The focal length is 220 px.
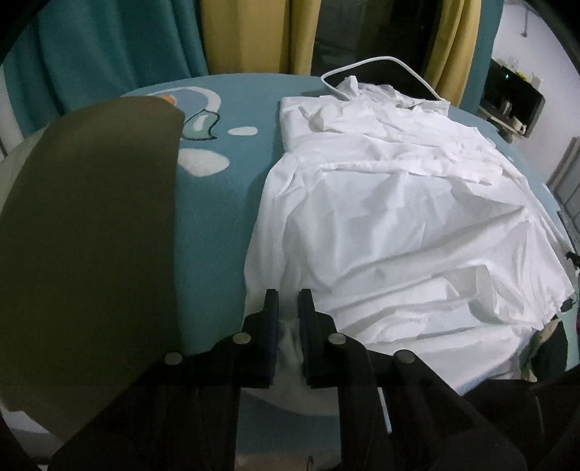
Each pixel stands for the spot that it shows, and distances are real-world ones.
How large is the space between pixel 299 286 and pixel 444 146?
0.28 metres

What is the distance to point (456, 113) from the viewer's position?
1.302ft

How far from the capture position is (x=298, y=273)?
0.448 ft

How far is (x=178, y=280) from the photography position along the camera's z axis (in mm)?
131

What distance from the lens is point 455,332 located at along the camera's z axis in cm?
11.5

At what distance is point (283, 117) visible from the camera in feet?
0.77

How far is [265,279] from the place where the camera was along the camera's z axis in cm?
13.0

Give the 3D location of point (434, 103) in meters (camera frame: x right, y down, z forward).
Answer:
(0.277, -0.253, 0.295)

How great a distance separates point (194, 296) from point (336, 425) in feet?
0.38

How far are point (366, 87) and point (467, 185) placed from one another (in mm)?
222

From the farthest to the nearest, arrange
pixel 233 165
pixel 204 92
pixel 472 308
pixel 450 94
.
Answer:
pixel 450 94
pixel 204 92
pixel 233 165
pixel 472 308

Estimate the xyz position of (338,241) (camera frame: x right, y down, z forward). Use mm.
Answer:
(35, 3, 151)

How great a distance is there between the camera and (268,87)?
311 millimetres

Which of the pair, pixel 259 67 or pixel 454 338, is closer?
pixel 454 338

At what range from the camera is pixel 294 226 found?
152mm

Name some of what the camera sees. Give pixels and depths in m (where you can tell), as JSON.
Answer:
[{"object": "white garment", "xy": [381, 217], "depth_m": 0.165}, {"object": "olive sleeve", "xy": [91, 235]}]

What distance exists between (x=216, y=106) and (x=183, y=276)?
0.24m

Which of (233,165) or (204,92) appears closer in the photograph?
(233,165)
